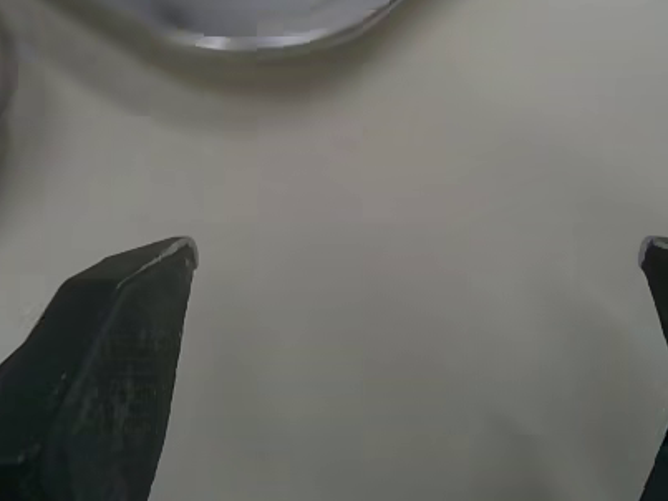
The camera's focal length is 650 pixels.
the spot at (130, 133) camera range (cm): 14.2
the spot at (65, 389) distance from viewpoint (cm): 6.3
camera range to the spot at (237, 93) (cm): 15.4
